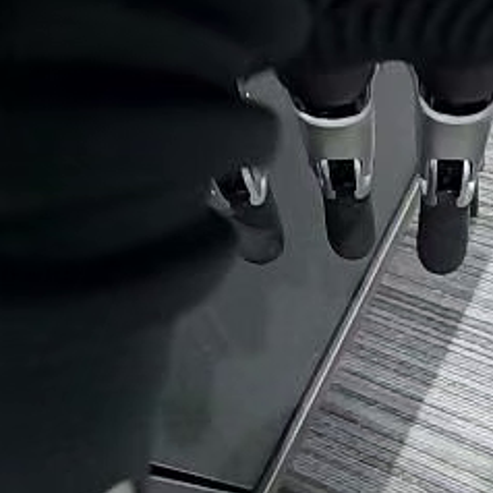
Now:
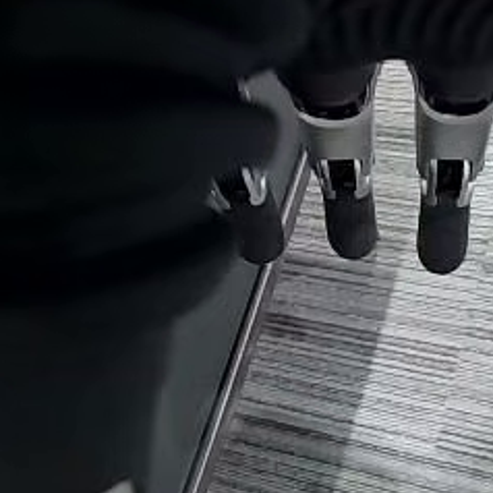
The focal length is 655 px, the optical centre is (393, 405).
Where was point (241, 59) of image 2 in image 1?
on the gripper
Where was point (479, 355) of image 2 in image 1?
out of view
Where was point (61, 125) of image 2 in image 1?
on the gripper
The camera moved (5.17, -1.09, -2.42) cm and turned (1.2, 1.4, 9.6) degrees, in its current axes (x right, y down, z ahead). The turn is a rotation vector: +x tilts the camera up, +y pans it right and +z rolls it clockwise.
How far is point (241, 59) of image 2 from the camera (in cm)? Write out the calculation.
In image 1: it moves with the camera, so can't triangulate
Depth ≈ 5.8 cm
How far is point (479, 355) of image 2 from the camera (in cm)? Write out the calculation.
In image 1: out of view, so can't triangulate
Depth ≈ 61.6 cm
